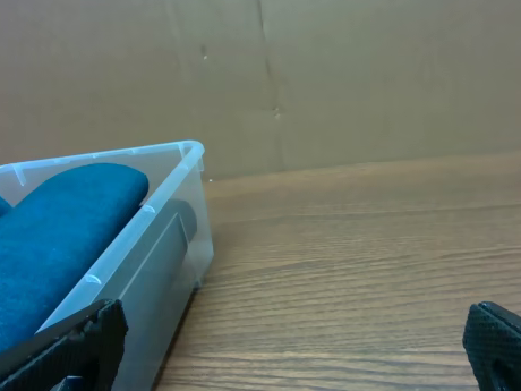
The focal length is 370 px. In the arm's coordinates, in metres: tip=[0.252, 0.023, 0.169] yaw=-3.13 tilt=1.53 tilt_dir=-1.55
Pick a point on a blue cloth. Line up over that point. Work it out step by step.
Blue cloth: at (9, 271)
Going straight down, the gripper lands: below the image
Gap right in the image ≈ -0.194 m
Gap up in the image ≈ 0.113 m
Image right, in the arm's axes = (cos(yaw), sin(yaw)) = (cos(-3.13), sin(-3.13)) = (-1.000, -0.012)
Image up, in the arm's axes = (-sin(yaw), cos(yaw)) = (0.012, -1.000)
Move = gap right * image right + gap up * image up = -0.194 * (-1.000, -0.012) + 0.113 * (0.012, -1.000) = (0.195, -0.111) m
Goal = tip + move = (0.252, 0.023) + (0.195, -0.111) = (0.447, -0.088) m
Distance to move = sqrt(0.195^2 + (-0.111)^2) = 0.224 m
Lined up before moving (within 0.02 m)? 0.224 >= 0.02, so no
